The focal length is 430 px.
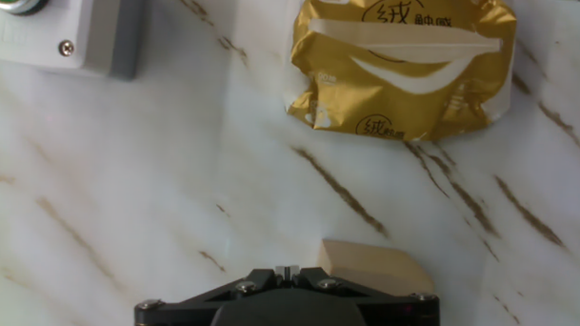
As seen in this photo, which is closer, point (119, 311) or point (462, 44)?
point (462, 44)

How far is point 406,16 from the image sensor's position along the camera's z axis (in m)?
0.22

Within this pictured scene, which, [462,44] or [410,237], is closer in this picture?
[462,44]

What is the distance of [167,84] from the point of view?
28.9 centimetres

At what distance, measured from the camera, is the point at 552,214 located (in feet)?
0.99

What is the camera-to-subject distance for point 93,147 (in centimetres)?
29.1

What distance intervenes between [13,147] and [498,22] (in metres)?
0.31

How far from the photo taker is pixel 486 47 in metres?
0.23

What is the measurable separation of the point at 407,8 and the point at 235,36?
116 mm

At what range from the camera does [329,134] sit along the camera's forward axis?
29.3cm

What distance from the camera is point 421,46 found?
0.733 feet

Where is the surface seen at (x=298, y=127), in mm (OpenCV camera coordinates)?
(6, -24, 293)

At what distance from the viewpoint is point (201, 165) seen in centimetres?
29.4

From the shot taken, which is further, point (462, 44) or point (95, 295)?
point (95, 295)

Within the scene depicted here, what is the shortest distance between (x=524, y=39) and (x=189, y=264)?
275 millimetres

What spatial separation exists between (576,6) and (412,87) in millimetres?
149

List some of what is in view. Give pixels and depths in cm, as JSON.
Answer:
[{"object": "small block", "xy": [370, 265], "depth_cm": 25.5}, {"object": "gold packet", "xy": [406, 65], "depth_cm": 23.0}]

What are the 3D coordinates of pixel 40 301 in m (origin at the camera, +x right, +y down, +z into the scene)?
(-0.170, 0.095, 0.299)
